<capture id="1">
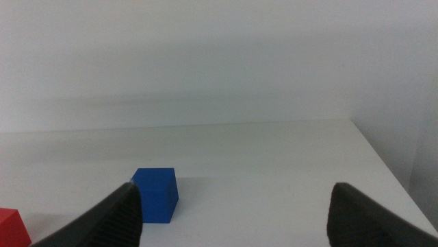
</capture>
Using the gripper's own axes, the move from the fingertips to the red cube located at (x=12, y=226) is 23.5 centimeters to the left, 15.3 centimeters down and 18.0 centimeters forward.
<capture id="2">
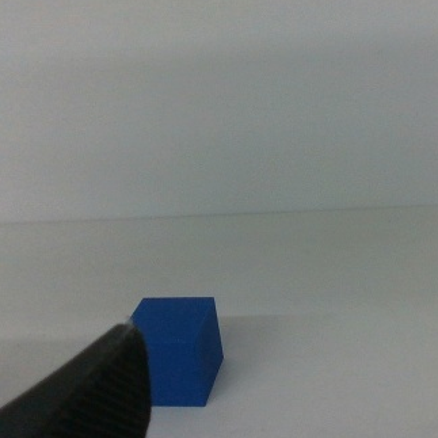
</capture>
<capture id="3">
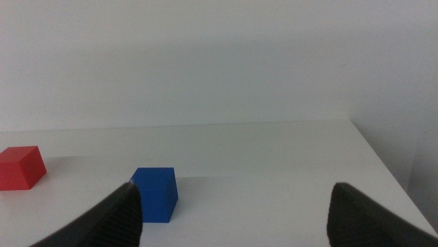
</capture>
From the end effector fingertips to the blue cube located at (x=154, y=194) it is 27.1 centimeters.
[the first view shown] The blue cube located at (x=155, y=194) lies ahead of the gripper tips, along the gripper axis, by 22.0 centimeters.
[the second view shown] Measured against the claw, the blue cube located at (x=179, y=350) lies left.
